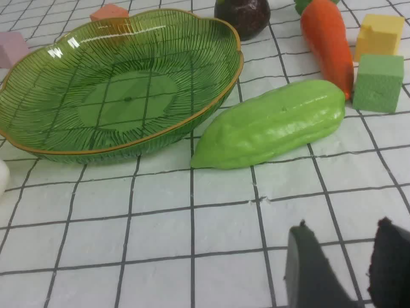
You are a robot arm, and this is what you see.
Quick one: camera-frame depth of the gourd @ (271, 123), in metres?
0.283 m.
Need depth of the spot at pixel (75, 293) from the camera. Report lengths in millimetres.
248 mm.
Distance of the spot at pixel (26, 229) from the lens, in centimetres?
29.3 cm.
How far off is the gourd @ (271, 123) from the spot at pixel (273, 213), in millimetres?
64 mm.
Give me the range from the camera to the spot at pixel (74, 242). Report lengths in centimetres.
27.7 cm.
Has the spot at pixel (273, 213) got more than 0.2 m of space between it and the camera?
Yep.
